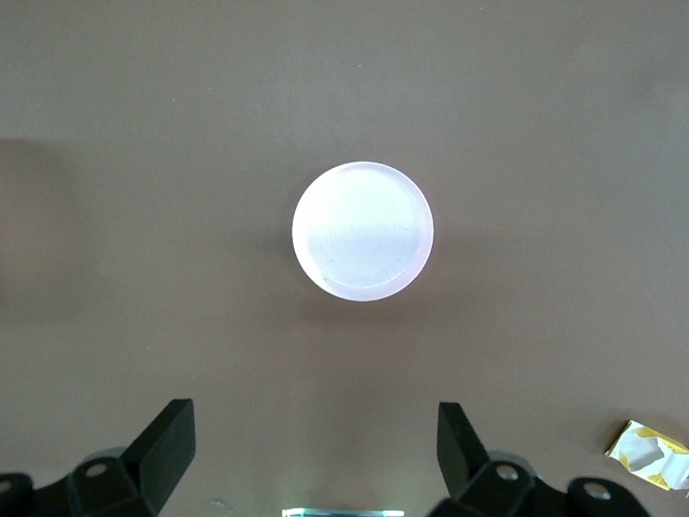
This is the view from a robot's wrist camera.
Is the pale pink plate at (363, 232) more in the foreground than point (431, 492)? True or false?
true

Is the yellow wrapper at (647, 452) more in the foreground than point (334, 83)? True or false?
false

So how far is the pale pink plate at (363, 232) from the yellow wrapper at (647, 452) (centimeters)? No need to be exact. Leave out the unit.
53

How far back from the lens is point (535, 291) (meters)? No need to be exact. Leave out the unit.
0.58

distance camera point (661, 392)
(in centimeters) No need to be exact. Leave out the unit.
61

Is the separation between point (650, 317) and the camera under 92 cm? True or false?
true

